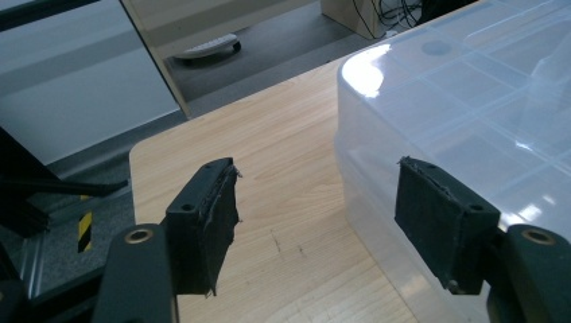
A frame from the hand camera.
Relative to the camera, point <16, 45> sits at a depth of 104.6 cm.
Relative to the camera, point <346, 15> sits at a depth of 182.6 cm.
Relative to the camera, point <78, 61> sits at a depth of 115.4 cm.
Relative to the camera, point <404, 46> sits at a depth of 24.9 cm.
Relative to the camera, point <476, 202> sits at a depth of 7.2 cm.
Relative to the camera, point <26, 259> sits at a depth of 110.9 cm.
